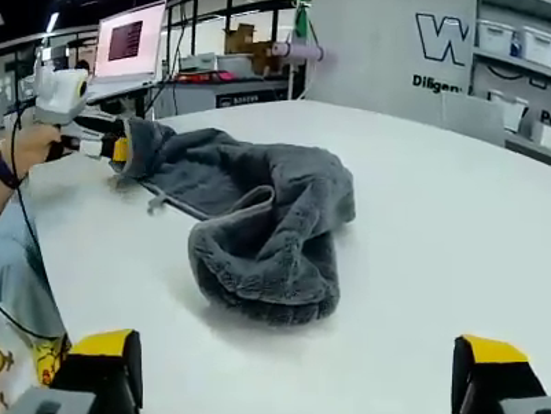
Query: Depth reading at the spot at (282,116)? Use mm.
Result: 940
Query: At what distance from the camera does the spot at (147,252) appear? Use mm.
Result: 278
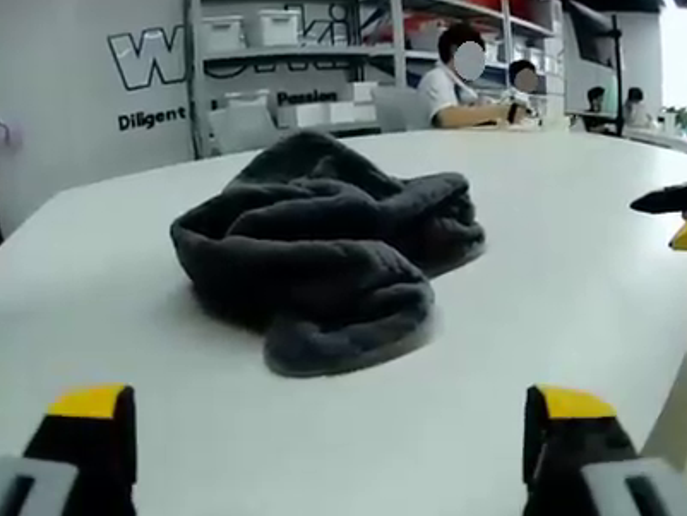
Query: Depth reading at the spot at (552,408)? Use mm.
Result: 84
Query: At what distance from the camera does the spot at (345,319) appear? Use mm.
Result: 246
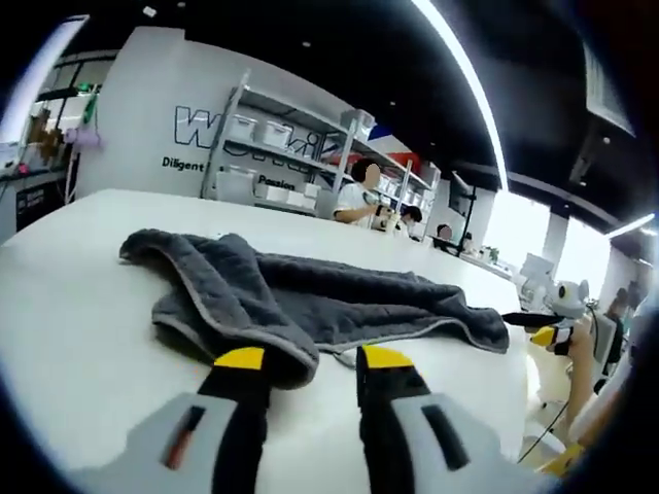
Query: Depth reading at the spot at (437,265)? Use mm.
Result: 869
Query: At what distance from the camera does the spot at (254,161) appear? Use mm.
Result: 2524
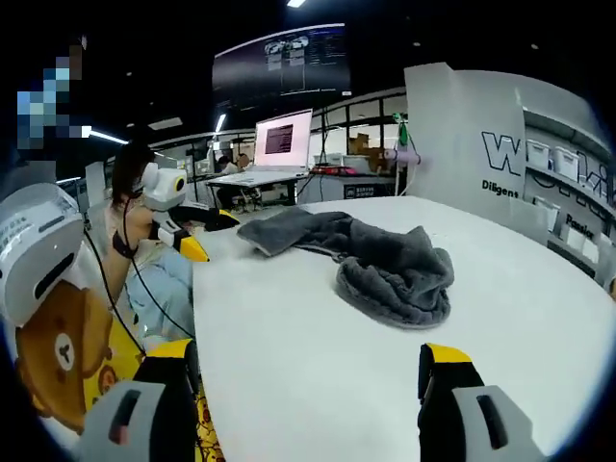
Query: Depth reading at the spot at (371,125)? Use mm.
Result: 3357
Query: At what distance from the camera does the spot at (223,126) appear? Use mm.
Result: 4742
